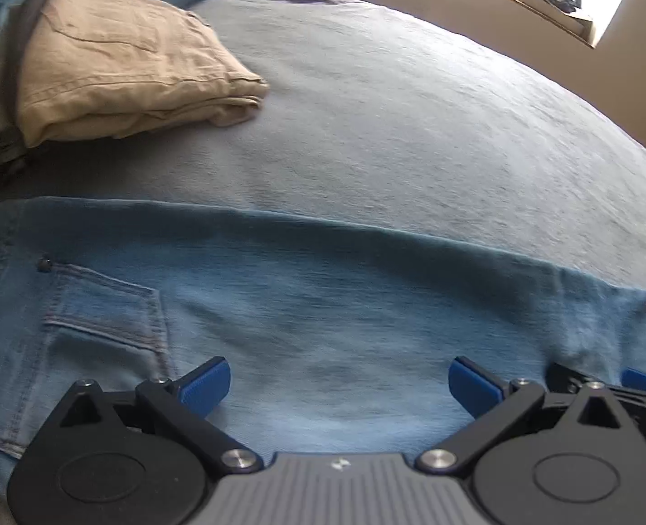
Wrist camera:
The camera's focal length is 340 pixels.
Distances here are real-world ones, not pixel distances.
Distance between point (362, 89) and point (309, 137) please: The vector from point (362, 89) to point (309, 137) has a length of 4.9 in.
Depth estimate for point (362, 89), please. The camera's distance to point (362, 89) comes out to 14.1 in.
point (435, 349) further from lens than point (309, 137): no
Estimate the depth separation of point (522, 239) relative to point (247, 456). Depth-wise, point (522, 239) exceeds point (247, 456) by 7.8 in.
